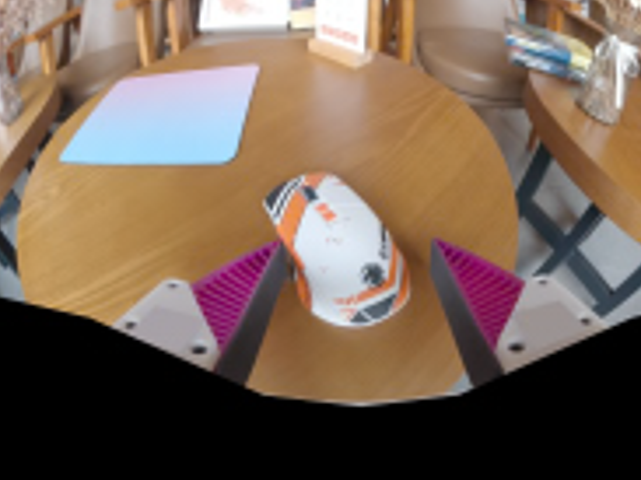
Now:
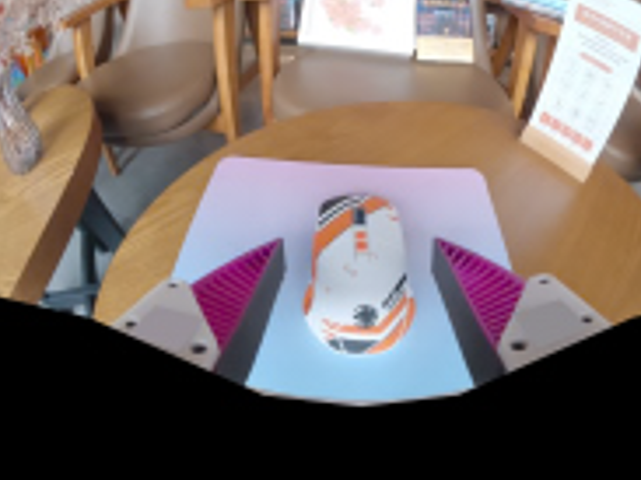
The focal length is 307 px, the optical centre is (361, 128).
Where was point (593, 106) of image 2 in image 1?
[347, 7]
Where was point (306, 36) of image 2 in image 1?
[206, 23]
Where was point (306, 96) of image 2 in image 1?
hidden
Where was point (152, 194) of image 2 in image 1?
hidden
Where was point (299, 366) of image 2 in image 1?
[116, 151]
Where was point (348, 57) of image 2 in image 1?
[235, 34]
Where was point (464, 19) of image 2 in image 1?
out of view
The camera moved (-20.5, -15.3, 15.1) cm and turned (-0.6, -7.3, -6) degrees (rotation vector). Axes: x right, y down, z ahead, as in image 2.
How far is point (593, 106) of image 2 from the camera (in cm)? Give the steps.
Same point in image 1: (347, 7)
Lens distortion: too large to triangulate
Depth by eye ≈ 26.5 cm
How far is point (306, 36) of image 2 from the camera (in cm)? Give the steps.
Same point in image 1: (206, 23)
Lens distortion: too large to triangulate
Depth by eye ≈ 73.9 cm
